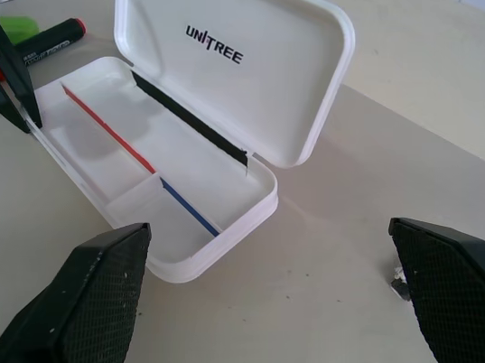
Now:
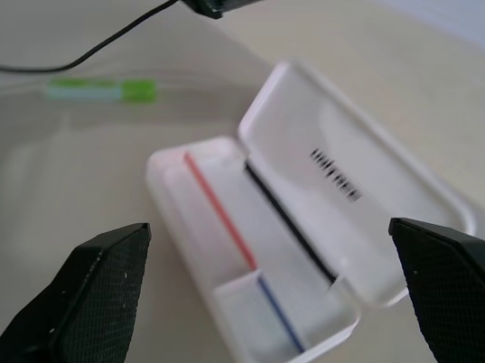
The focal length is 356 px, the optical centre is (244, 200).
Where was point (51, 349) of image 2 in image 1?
on the gripper
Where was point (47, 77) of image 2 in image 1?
out of view
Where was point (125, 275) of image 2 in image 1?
on the gripper
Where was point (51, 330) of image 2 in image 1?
on the gripper
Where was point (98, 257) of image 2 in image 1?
on the gripper
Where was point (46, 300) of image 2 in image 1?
on the gripper
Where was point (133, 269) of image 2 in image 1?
on the gripper
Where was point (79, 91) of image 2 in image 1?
out of view
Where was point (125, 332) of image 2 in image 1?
on the gripper
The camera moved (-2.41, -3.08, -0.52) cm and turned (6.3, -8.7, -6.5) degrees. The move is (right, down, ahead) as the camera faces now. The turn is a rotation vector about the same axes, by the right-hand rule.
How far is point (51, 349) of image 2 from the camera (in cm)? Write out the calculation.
Match in image 1: it moves with the camera, so can't triangulate
Depth ≈ 5.4 cm
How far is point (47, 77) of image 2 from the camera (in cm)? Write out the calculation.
Match in image 1: out of view, so can't triangulate
Depth ≈ 34.6 cm
